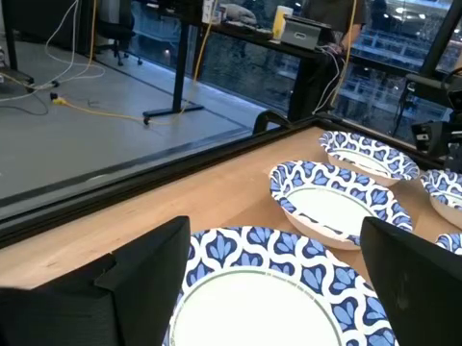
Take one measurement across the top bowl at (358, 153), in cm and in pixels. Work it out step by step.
Physical span ≈ 17.3 cm
Opposite edges: (320, 137), (415, 178)
Span in pixels = √((415 - 320)² + (178 - 137)²) = 103 px
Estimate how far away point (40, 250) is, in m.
0.268
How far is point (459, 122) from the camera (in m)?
0.516
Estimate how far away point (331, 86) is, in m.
2.150
